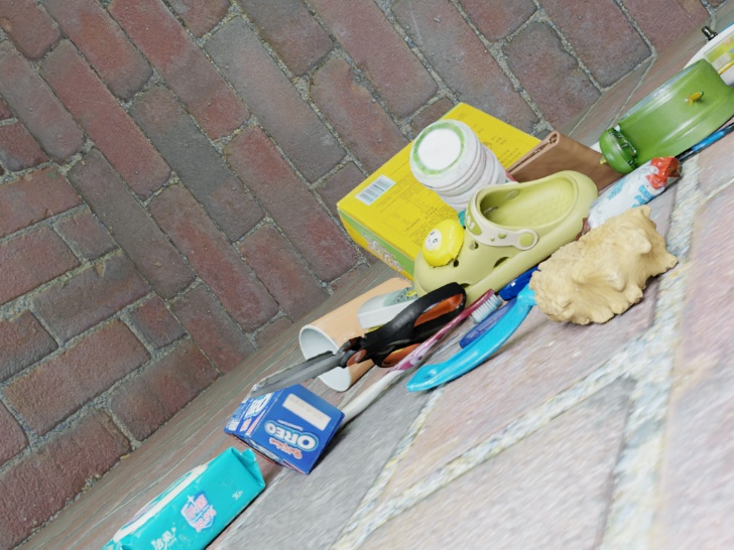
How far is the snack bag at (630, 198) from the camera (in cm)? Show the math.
Opposite edges: (586, 221), (680, 162)
Actual size across the view ~ 9.0 cm
Size in the image = sqrt((680 - 586)**2 + (221 - 162)**2) = 111 px
Focal length ~ 930 px
Depth = focal length * actual size / size in the image = 930 * 9.0 / 111 = 75.4 cm
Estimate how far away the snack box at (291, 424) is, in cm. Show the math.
Opposite edges: (239, 405), (321, 455)
Actual size across the view ~ 8.2 cm
Size in the image = sqrt((321 - 239)**2 + (455 - 405)**2) = 96 px
Depth = focal length * actual size / size in the image = 930 * 8.2 / 96 = 79.4 cm
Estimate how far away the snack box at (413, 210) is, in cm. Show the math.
Opposite edges: (492, 115), (363, 249)
Actual size across the view ~ 21.1 cm
Size in the image = sqrt((492 - 363)**2 + (249 - 115)**2) = 186 px
Depth = focal length * actual size / size in the image = 930 * 21.1 / 186 = 105.5 cm
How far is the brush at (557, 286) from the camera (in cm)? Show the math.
Opposite edges: (408, 391), (662, 238)
Actual size across the view ~ 18.7 cm
Size in the image = sqrt((662 - 408)**2 + (391 - 238)**2) = 297 px
Depth = focal length * actual size / size in the image = 930 * 18.7 / 297 = 58.6 cm
